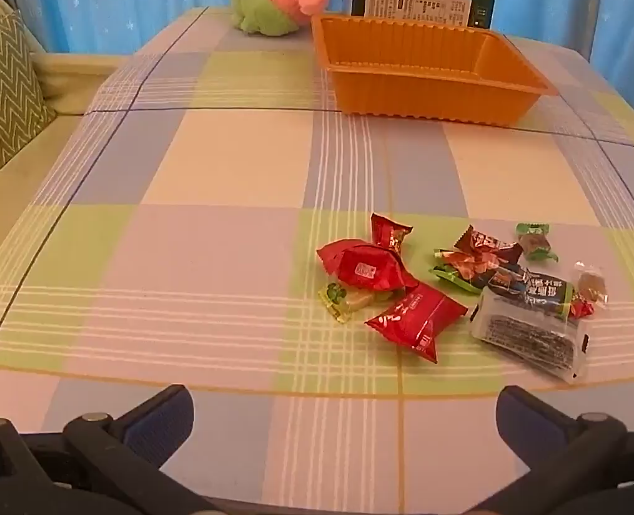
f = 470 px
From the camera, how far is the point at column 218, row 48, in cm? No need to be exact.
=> 64 cm
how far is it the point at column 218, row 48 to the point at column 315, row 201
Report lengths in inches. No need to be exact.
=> 15 in
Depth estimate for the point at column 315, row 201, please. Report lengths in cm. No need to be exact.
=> 40 cm
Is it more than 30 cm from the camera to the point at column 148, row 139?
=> yep
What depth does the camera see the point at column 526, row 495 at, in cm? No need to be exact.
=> 6 cm
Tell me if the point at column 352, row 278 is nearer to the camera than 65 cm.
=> yep
